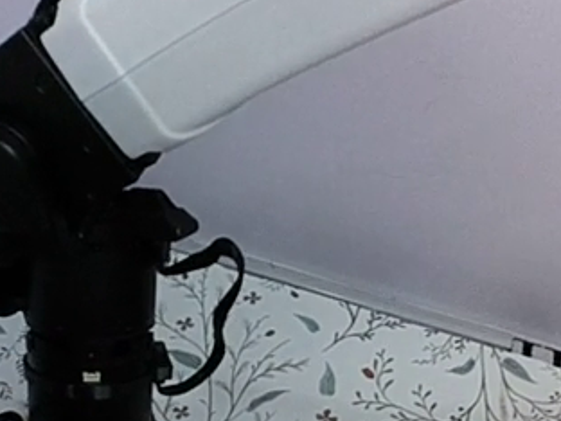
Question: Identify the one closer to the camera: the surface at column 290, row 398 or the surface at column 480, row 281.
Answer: The surface at column 290, row 398

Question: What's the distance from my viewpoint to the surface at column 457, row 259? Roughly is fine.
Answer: 53 centimetres

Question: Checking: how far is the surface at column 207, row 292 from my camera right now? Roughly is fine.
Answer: 51 centimetres

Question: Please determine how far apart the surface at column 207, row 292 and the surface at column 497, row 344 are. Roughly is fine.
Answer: 26 centimetres

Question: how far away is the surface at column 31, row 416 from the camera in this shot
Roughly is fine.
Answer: 24 centimetres

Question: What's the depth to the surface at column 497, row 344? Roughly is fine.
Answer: 51 centimetres

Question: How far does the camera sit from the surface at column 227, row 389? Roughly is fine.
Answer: 43 centimetres

